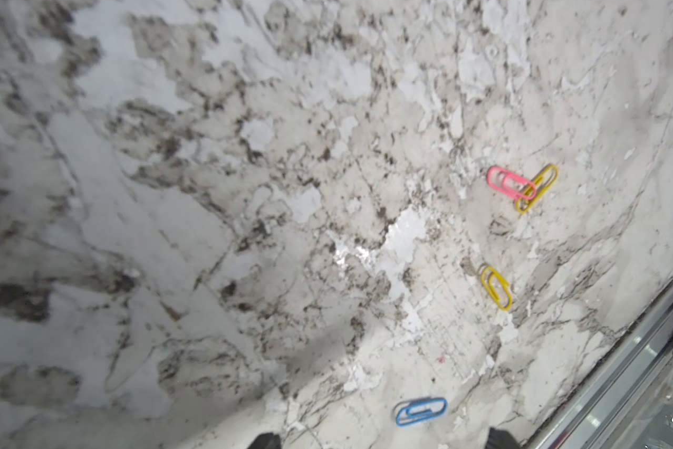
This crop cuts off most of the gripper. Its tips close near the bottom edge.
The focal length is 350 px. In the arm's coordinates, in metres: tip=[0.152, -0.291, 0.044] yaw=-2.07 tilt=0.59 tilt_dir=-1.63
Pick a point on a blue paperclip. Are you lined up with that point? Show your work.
Blue paperclip: pixel (421, 410)
Going straight down, the gripper lands at: (327, 385)
Gap right in the image ≈ 0.042 m
Gap up in the image ≈ -0.025 m
Image right, in the arm's axes = (cos(yaw), sin(yaw)) = (cos(-2.07), sin(-2.07)) = (-0.479, -0.878)
Image up, in the arm's axes = (-sin(yaw), cos(yaw)) = (0.878, -0.479)
Move = gap right * image right + gap up * image up = 0.042 * (-0.479, -0.878) + (-0.025) * (0.878, -0.479) = (-0.042, -0.025) m
Target = tip + move = (0.152, -0.291) + (-0.042, -0.025) = (0.110, -0.316) m
Distance to move = sqrt((-0.042)^2 + (-0.025)^2) = 0.049 m
Lined up (within 0.02 m)? 0.049 >= 0.02, so no
